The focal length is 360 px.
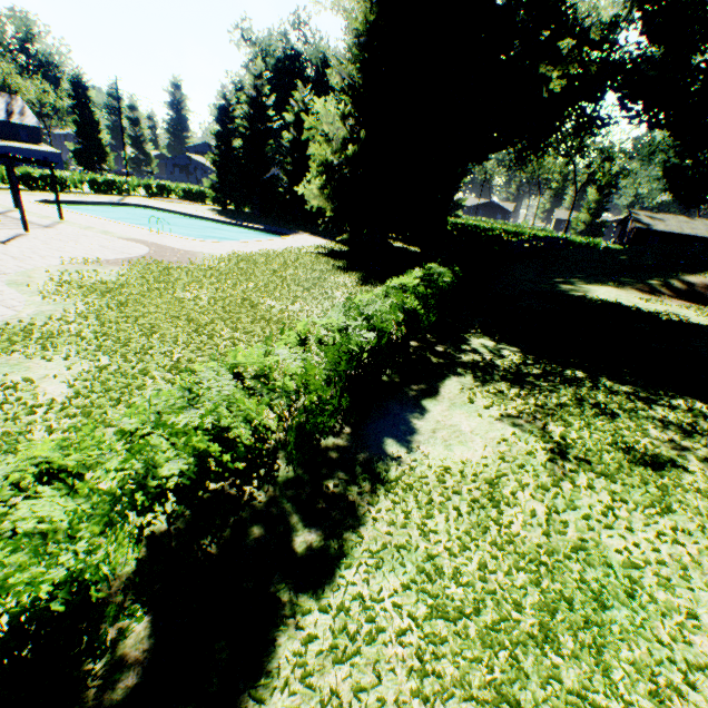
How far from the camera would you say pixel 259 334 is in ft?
32.2

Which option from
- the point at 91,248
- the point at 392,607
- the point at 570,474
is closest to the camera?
the point at 392,607

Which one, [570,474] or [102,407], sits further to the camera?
[102,407]

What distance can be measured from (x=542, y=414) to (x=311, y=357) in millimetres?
4851

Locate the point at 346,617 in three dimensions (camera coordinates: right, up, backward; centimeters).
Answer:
(-7, -246, -334)

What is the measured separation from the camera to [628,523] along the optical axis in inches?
178

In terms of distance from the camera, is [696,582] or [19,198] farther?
[19,198]

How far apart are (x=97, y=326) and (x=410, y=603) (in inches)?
359

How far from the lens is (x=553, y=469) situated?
5.43m

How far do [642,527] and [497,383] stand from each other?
433cm

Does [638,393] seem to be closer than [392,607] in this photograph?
No

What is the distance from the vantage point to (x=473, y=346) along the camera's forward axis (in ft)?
35.7

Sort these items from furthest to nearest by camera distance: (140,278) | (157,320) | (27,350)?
(140,278), (157,320), (27,350)

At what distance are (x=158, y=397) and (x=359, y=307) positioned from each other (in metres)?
4.18

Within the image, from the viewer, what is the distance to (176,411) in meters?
3.31

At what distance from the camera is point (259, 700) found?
108 inches

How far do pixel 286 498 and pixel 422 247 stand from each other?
21.7 m

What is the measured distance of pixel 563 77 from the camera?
114ft

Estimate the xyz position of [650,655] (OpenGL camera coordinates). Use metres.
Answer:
(2.63, -2.67, -3.17)

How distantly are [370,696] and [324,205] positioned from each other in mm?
27295

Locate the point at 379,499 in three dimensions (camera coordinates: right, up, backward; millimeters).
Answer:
(338, -1948, -4788)

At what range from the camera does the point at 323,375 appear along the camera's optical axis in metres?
4.86

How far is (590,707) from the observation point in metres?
2.83
